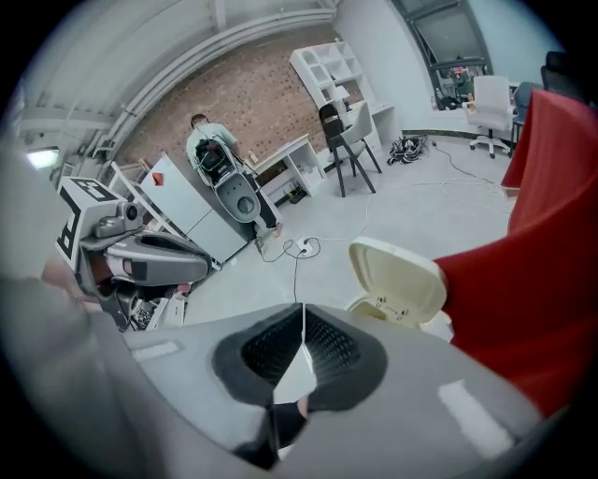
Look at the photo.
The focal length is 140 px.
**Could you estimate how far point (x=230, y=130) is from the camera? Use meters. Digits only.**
1.594

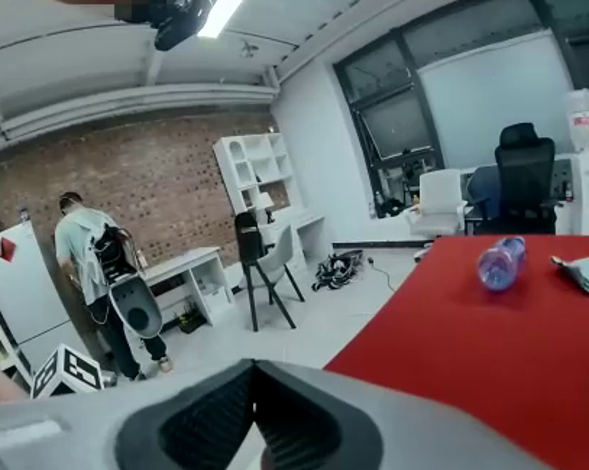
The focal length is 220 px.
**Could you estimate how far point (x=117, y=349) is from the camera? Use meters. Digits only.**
1.143

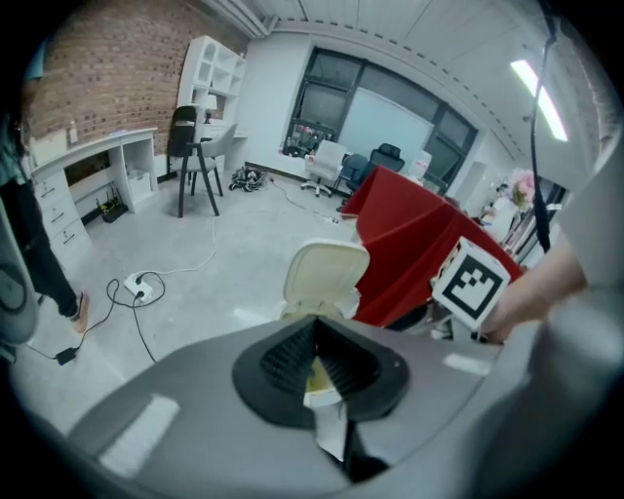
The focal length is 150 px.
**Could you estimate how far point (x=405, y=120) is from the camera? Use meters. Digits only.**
2.001

